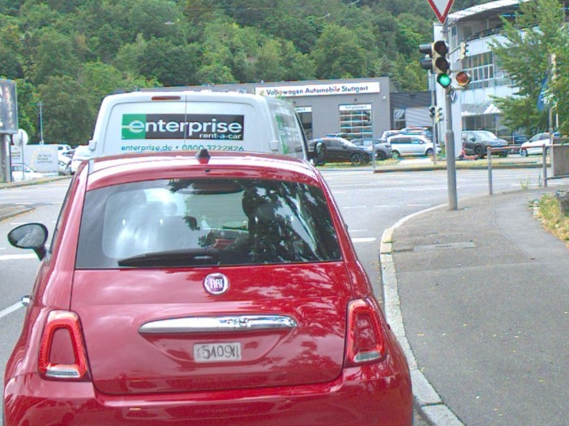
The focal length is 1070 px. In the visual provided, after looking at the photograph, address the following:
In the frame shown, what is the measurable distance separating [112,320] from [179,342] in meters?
0.27

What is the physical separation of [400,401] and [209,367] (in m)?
0.75

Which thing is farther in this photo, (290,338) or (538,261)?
(538,261)

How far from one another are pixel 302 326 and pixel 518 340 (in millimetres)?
4005

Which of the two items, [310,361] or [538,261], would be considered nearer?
[310,361]

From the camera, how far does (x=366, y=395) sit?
4077mm

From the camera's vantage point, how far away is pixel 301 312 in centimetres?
411

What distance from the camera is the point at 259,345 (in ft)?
13.3

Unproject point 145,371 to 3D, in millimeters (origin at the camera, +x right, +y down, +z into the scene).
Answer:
(-501, 549, 3998)

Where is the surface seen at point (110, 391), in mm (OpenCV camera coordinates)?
(-627, 612, 3975)

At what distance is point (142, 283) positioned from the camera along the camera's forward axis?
4.16 m

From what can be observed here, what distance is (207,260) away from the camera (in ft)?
20.1

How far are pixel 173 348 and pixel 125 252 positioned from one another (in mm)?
439

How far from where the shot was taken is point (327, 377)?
409 centimetres

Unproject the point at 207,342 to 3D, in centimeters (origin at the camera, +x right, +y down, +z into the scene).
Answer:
(-28, 46, 404)

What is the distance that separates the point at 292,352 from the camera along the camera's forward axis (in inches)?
161

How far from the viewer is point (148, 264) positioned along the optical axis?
4.11m

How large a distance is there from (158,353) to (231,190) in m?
0.85

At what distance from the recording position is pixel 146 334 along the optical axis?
4072 millimetres

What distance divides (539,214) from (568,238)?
3240mm
